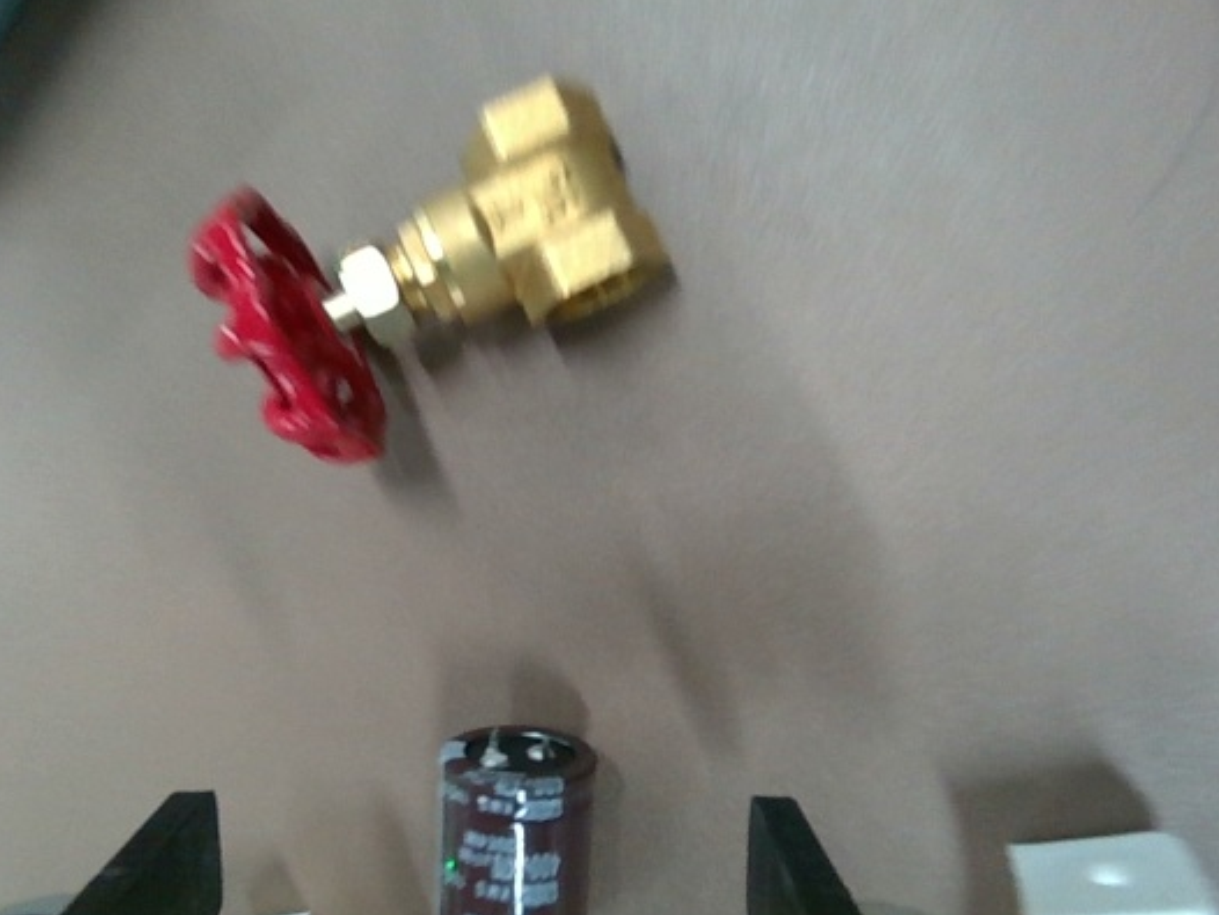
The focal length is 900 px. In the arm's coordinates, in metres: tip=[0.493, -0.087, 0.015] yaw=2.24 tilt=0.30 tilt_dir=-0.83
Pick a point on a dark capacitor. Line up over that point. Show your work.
Dark capacitor: at (517, 872)
Going straight down, the gripper lands at: (484, 844)
Gap right in the image ≈ 0.006 m
Gap up in the image ≈ -0.004 m
Image right, in the arm's axes = (cos(yaw), sin(yaw)) = (cos(2.24), sin(2.24)) = (-0.620, 0.784)
Image up, in the arm's axes = (-sin(yaw), cos(yaw)) = (-0.784, -0.620)
Move = gap right × image right + gap up × image up = 0.006 × (-0.620, 0.784) + (-0.004) × (-0.784, -0.620) = (-0.001, 0.007) m
Goal = tip + move = (0.493, -0.087) + (-0.001, 0.007) = (0.492, -0.080) m
Length of the move = √((-0.001)² + 0.007²) = 0.007 m
Lined up before the move (within 0.02 m)? 0.007 < 0.02, so yes
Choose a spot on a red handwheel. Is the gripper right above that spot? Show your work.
Red handwheel: at (283, 327)
Going straight down, the gripper lands at: (484, 844)
Gap right in the image ≈ -0.025 m
Gap up in the image ≈ 0.094 m
Image right, in the arm's axes = (cos(yaw), sin(yaw)) = (cos(2.24), sin(2.24)) = (-0.620, 0.784)
Image up, in the arm's axes = (-sin(yaw), cos(yaw)) = (-0.784, -0.620)
Move = gap right × image right + gap up × image up = -0.025 × (-0.620, 0.784) + 0.094 × (-0.784, -0.620) = (-0.058, -0.078) m
Goal = tip + move = (0.493, -0.087) + (-0.058, -0.078) = (0.435, -0.165) m
Length of the move = √((-0.058)² + (-0.078)²) = 0.097 m
Lined up (within 0.02 m)? 0.097 ≥ 0.02, so no
